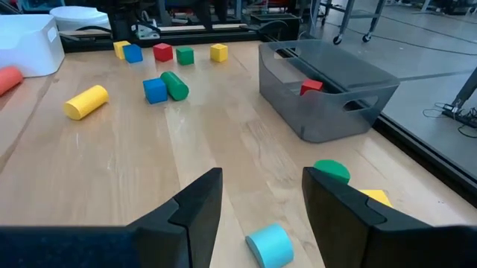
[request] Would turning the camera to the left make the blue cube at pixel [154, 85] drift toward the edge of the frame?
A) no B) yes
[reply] A) no
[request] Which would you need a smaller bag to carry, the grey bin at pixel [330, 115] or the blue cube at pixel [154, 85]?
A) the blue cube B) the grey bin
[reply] A) the blue cube
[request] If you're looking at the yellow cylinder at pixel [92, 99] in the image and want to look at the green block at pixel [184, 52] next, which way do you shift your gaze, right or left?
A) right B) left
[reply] A) right
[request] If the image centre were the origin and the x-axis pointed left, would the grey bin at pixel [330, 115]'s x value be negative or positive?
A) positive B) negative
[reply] B) negative
